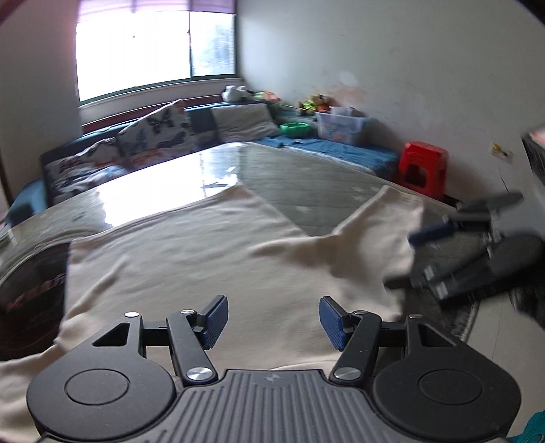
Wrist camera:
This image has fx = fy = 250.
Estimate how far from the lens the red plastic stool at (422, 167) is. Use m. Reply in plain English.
Roughly 1.45 m.
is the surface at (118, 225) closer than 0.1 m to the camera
No
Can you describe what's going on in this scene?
A pale, long-sleeved garment is spread out on a dark patterned surface, with black gripper parts at the bottom and another black spiky device at the right. Behind it are blue seating with patterned cushions, a bright window, and a few colorful items near a plastic bin.
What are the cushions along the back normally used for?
Leaning on or resting comfortably.
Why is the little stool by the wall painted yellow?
It's red, not yellow.
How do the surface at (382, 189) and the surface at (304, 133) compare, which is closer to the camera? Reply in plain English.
It looks like the surface at (382, 189) is nearer.
